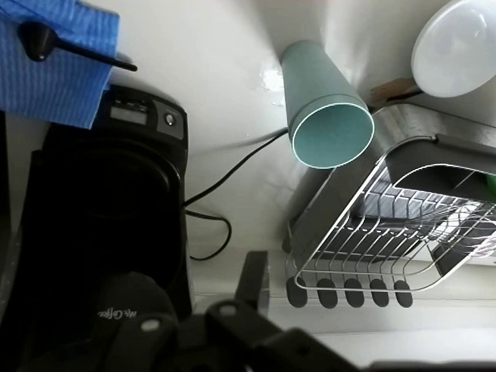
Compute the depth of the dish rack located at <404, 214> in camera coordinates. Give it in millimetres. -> It's about 724 mm away.
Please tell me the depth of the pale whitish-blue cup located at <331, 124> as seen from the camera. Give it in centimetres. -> I'd estimate 48.3 cm.
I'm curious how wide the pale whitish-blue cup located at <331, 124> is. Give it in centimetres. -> Somewhere near 7.8 cm.
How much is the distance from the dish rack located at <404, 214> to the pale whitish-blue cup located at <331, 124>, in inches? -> It comes to 11.6 in.
